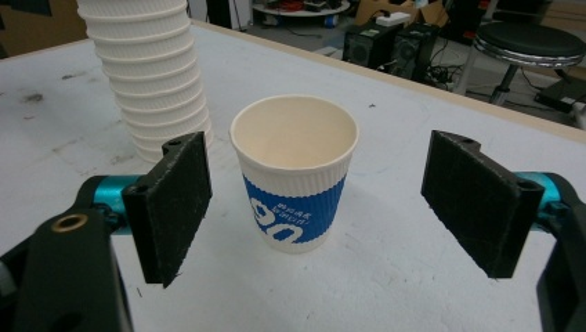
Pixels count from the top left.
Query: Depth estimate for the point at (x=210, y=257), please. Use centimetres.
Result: The depth is 21.4 centimetres.
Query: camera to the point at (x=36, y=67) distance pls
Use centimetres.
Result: 47.4 centimetres, roughly.
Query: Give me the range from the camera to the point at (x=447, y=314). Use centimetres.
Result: 18.4 centimetres or so.
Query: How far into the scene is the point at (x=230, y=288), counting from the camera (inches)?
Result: Roughly 7.7 inches from the viewpoint.
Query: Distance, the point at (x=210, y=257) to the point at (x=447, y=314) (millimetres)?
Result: I'd say 159 millimetres.
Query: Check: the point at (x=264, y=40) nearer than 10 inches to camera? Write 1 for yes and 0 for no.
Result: 0
